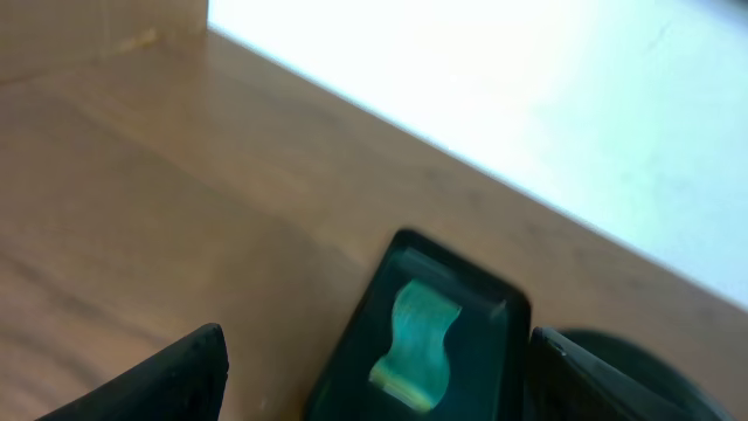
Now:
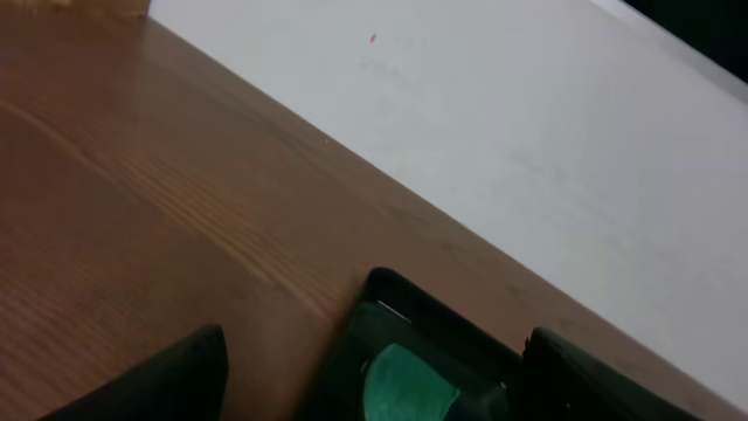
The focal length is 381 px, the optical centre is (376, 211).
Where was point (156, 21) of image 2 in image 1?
[214, 31]
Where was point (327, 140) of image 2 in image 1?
[365, 112]
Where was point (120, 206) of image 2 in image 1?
[225, 203]
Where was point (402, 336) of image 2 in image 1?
[425, 273]
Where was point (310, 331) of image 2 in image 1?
[357, 275]
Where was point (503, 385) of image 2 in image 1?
[504, 301]
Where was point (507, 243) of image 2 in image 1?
[532, 184]
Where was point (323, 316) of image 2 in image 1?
[366, 264]
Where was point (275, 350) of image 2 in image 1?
[335, 288]
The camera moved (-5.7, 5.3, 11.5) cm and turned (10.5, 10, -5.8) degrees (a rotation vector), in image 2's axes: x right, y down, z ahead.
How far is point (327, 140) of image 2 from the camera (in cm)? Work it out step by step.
Match in image 1: (365, 112)
Lens distortion: small
Without the rotation = (365, 112) rotated by (-10.5, -10, 5.8) degrees = (305, 179)
Disparity in y = 179 - 140 = 39 px
Pixels from centre = 179 - 211 = -32 px
Depth = (focal length * move down - pixels from centre * move ahead) / disparity = (381 * 5.3 - (-32) * 11.5) / 39 = (2019.3 - (-368)) / 39 = 2387.3 / 39 = 61.2 cm
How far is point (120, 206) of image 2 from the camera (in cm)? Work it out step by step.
Match in image 1: (225, 203)
Lens distortion: small
Without the rotation = (225, 203) rotated by (-10.5, -10, 5.8) degrees = (137, 255)
Disparity in y = 255 - 206 = 49 px
Pixels from centre = 255 - 211 = 44 px
Depth = (focal length * move down - pixels from centre * move ahead) / disparity = (381 * 5.3 - 44 * 11.5) / 49 = (2019.3 - 506) / 49 = 1513.3 / 49 = 30.9 cm
